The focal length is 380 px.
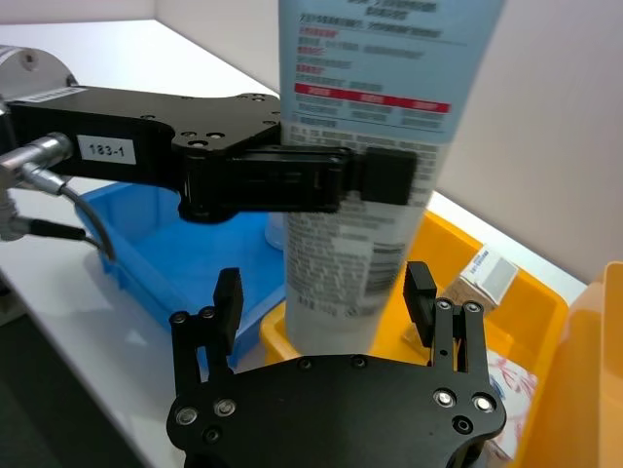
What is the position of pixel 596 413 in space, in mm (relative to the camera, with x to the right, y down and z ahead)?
(171, 110, 229)

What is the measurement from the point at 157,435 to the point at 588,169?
1.595 ft

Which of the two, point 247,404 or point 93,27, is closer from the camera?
point 247,404

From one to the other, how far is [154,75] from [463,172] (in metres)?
0.502

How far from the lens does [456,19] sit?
0.349ft

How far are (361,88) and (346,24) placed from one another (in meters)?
0.018

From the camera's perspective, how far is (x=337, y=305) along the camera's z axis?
0.165 metres

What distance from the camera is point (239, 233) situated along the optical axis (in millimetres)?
417

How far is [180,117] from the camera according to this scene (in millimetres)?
136

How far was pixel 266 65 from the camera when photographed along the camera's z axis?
658mm

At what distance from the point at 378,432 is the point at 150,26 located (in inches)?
33.84

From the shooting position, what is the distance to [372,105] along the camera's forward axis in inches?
4.77

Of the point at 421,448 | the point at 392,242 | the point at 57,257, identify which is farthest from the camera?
the point at 57,257

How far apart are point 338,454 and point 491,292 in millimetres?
224

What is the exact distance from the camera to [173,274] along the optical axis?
0.362m

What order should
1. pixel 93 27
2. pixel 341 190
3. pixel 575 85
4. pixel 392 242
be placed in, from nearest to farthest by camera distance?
1. pixel 341 190
2. pixel 392 242
3. pixel 575 85
4. pixel 93 27

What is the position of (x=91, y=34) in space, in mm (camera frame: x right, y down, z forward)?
(-396, -352, 673)

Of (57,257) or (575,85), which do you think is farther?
(575,85)

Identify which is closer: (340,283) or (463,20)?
(463,20)

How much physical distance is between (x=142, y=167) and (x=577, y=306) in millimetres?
369

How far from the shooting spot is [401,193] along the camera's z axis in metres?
0.129

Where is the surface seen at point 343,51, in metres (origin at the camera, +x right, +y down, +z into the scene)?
(0.009, -0.054, 0.114)

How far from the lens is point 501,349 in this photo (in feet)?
1.230
